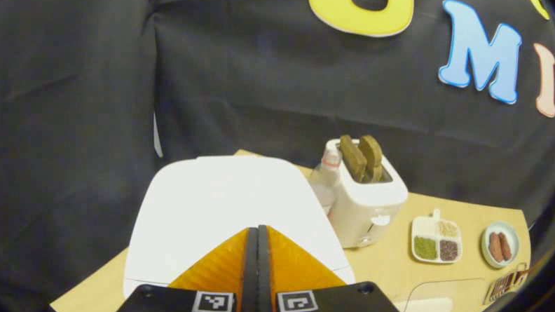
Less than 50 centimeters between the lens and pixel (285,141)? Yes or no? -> no
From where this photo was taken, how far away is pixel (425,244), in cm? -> Its depth is about 41.5 centimeters.
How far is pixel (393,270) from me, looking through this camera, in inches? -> Roughly 14.5 inches from the viewpoint.
